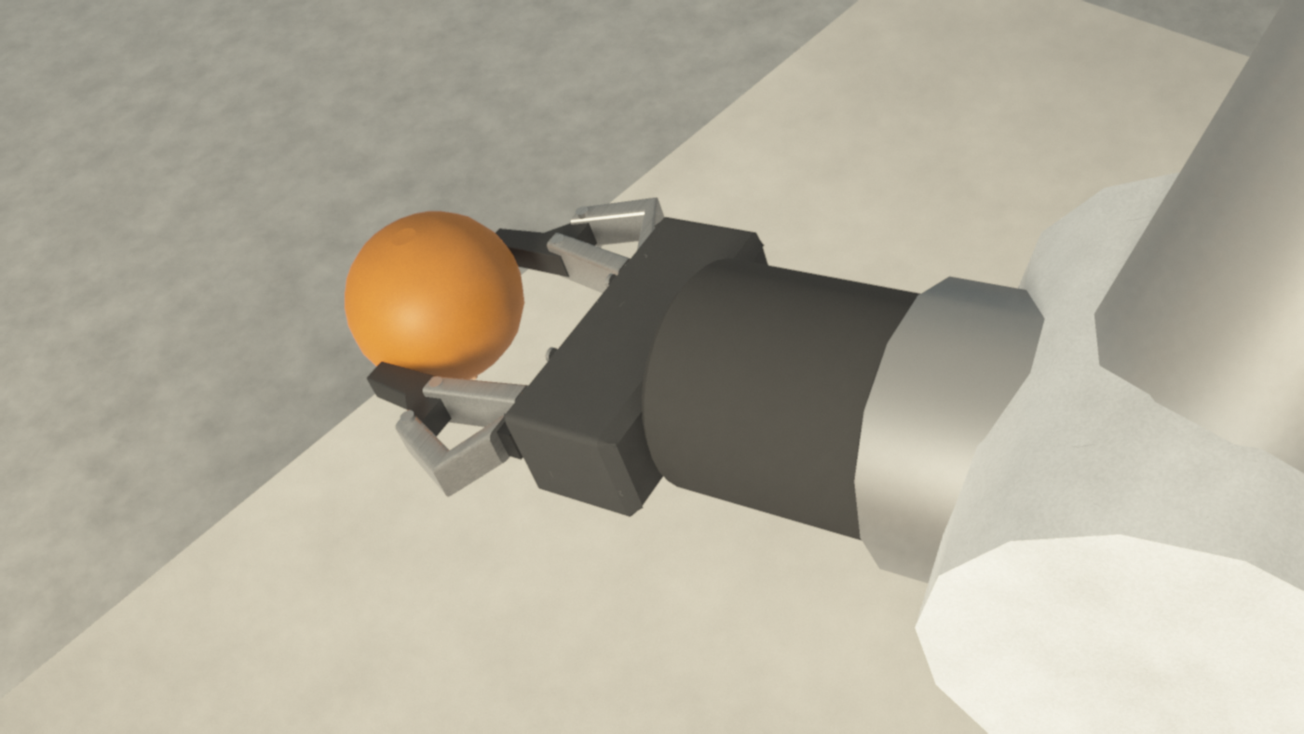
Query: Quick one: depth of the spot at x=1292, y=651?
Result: 31.0 centimeters
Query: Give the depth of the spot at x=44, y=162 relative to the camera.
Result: 263.3 centimeters
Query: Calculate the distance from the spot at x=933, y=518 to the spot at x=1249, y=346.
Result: 9.3 centimeters
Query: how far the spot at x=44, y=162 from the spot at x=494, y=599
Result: 215.7 centimeters
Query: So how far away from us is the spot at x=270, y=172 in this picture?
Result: 252.6 centimeters
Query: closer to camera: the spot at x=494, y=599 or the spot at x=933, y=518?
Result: the spot at x=933, y=518
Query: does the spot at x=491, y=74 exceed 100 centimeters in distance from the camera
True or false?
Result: true
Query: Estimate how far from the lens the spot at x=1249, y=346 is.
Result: 30.5 centimeters
